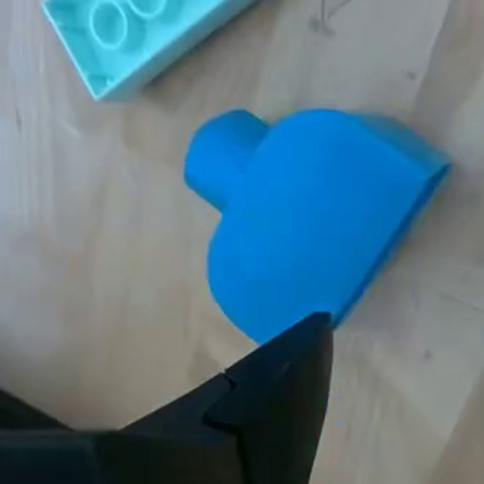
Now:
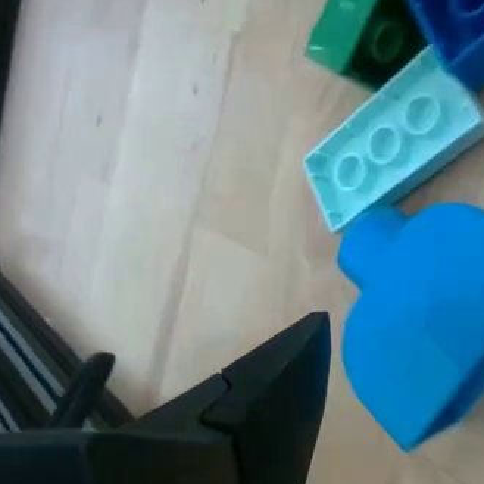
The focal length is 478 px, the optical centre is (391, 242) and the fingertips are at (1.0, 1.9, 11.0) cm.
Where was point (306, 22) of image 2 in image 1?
out of view
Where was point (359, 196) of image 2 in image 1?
[126, 56]
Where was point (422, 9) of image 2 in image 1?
out of view
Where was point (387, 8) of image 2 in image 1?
out of view
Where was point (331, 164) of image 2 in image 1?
[83, 11]
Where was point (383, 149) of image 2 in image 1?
out of view
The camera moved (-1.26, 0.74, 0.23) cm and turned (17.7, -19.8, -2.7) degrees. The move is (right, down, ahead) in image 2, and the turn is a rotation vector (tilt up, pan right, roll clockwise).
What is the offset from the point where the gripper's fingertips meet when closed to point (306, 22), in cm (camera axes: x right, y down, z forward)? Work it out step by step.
Same point in image 1: out of view, so can't triangulate
Estimated depth ≈ 21.0 cm
Right of the camera = (x - centre x) * depth / focal length = (306 - 391) * 21.0 / 478 = -3.7 cm
Down from the camera = (y - centre y) * depth / focal length = (22 - 242) * 21.0 / 478 = -9.7 cm
From the fingertips = (right, down, depth) - fingertips = (-3.7, -9.7, 21.0) - (1.0, 1.9, 11.0) = (-4.7, -11.6, 10.0) cm
Is that point where the fingertips would close? no
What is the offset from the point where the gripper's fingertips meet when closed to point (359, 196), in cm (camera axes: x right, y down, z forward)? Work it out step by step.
Same point in image 1: (126, 56)
Lens distortion: small, but the point shifts too little to triangulate reliably
Estimated depth ≈ 18.0 cm
Right of the camera = (x - centre x) * depth / focal length = (359 - 391) * 18.0 / 478 = -1.2 cm
Down from the camera = (y - centre y) * depth / focal length = (196 - 242) * 18.0 / 478 = -1.7 cm
From the fingertips = (right, down, depth) - fingertips = (-1.2, -1.7, 18.0) - (1.0, 1.9, 11.0) = (-2.2, -3.6, 7.0) cm
Is that point where the fingertips would close? no
